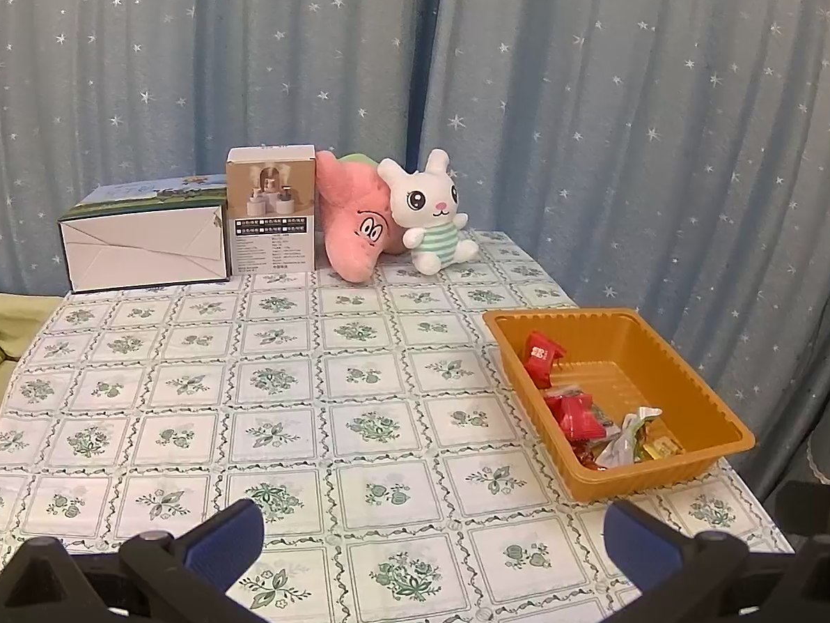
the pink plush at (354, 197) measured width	0.108m
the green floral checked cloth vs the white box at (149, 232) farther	the white box
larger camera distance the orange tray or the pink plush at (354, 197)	the pink plush
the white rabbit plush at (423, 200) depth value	0.752m
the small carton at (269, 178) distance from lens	0.692m
